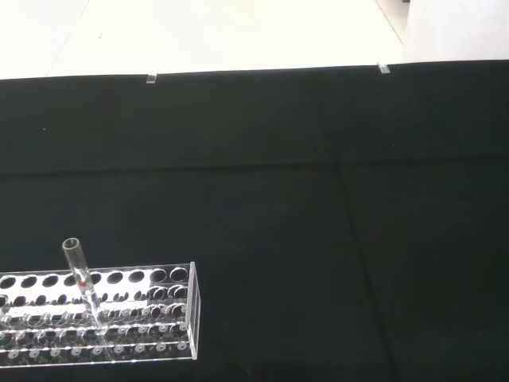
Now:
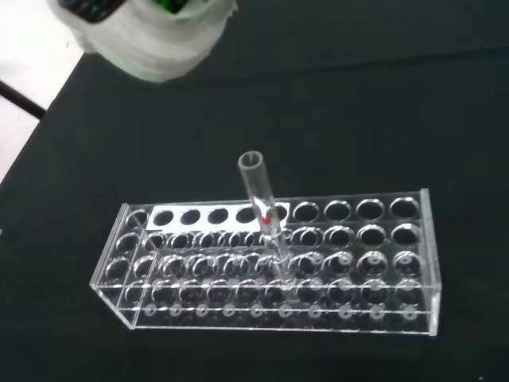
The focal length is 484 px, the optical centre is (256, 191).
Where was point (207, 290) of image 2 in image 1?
[38, 336]
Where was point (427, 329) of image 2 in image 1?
[191, 355]
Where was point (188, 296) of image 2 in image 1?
[23, 342]
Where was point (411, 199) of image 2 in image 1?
[184, 268]
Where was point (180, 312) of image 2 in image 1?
[17, 355]
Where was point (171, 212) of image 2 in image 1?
[14, 279]
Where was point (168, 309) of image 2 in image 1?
[6, 352]
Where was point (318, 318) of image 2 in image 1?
[120, 352]
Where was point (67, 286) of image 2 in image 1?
out of view
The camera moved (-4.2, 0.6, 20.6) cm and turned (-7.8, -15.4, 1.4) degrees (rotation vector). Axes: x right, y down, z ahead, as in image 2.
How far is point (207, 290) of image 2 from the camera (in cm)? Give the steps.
In image 1: (38, 336)
Lens distortion: small
Corrected for the turn = (38, 336) rotated by (7.8, 15.4, -1.4) degrees = (187, 261)
Disparity in y = 261 - 290 = -29 px
Pixels from centre = 261 - 191 = 70 px
Depth = (focal length · move down - pixels from centre · move ahead) / disparity = (484 · 0.6 - 70 · 20.6) / (-29) = (290.4 - 1442) / (-29) = -1151.6 / (-29) = 39.7 cm
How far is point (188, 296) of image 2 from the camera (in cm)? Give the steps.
In image 1: (23, 342)
Lens distortion: small
Corrected for the turn = (23, 342) rotated by (7.8, 15.4, -1.4) degrees = (175, 266)
Disparity in y = 266 - 296 = -30 px
Pixels from centre = 266 - 191 = 75 px
Depth = (focal length · move down - pixels from centre · move ahead) / disparity = (484 · 0.6 - 75 · 20.6) / (-30) = (290.4 - 1545) / (-30) = -1254.6 / (-30) = 41.8 cm
